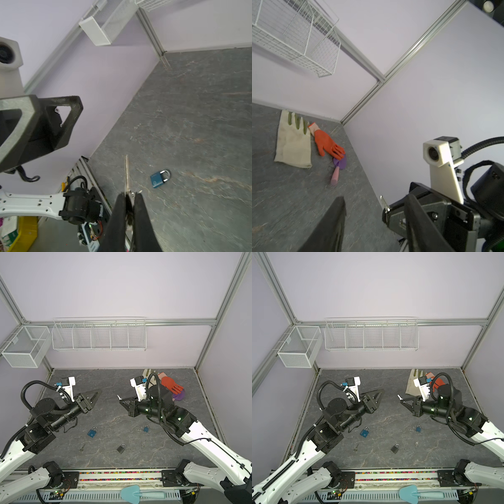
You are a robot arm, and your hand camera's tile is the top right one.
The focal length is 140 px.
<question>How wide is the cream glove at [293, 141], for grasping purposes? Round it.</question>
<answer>12 centimetres</answer>
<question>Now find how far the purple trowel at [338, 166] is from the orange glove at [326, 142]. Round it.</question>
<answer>12 centimetres</answer>
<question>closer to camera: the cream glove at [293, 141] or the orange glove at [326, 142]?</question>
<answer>the cream glove</answer>
